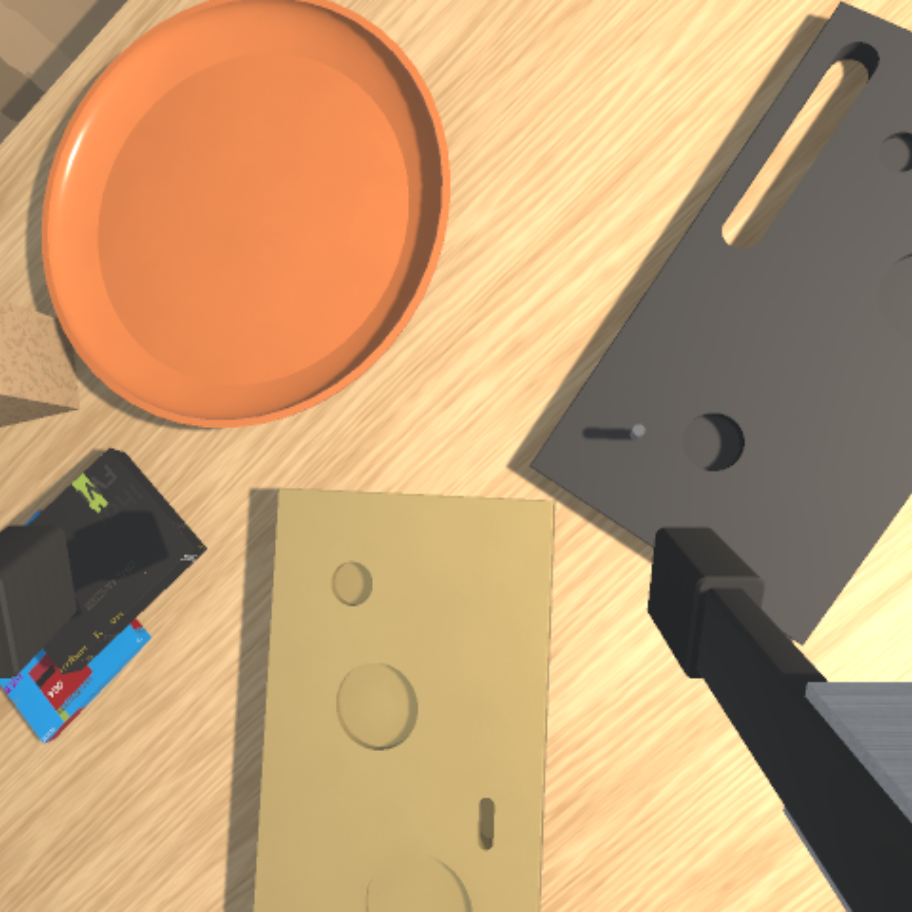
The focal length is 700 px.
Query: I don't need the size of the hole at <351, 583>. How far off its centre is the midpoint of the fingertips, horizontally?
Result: 6.2cm
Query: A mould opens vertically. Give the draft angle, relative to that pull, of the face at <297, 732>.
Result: 90°
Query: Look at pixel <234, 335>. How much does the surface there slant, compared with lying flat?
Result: 0°
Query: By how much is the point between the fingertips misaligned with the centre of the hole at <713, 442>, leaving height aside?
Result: 9.2cm
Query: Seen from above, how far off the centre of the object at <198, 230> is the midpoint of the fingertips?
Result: 18.7cm
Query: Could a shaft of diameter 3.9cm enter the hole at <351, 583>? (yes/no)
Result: no
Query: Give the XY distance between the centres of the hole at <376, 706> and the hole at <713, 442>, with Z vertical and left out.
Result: 16.9cm
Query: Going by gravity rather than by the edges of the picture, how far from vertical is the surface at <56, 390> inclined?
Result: 0°
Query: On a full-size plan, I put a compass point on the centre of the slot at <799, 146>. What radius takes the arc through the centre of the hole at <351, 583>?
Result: 24.6cm
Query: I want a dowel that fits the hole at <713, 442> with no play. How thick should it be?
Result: 2.3cm
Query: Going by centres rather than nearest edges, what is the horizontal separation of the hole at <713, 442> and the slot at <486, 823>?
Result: 17.1cm
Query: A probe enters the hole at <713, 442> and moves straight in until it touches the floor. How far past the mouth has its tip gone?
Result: 0.8cm
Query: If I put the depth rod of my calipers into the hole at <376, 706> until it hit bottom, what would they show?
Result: 0.4cm
